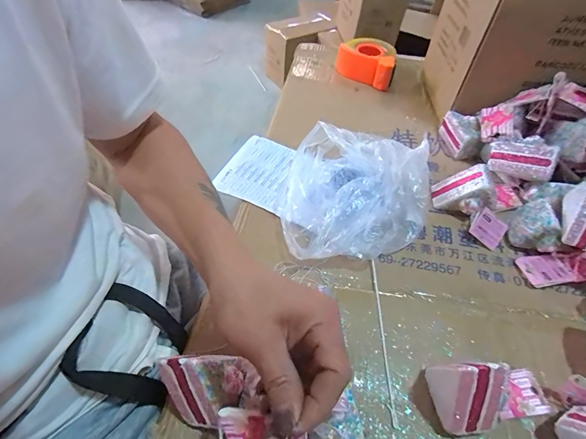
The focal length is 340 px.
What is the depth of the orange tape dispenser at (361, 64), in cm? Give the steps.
Edge pixels: (337, 51), (394, 70)
True size ~ 14.2 cm
Size in the image = sqrt((394 - 337)**2 + (70 - 51)**2) = 60 px
Depth = focal length * true size / size in the image = 340 * 14.2 / 60 = 80.5 cm
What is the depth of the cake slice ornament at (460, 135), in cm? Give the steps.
Edge pixels: (457, 112), (457, 160)
True size ~ 8.9 cm
Size in the image = 160 - 112 = 48 px
Depth = focal length * true size / size in the image = 340 * 8.9 / 48 = 63.0 cm
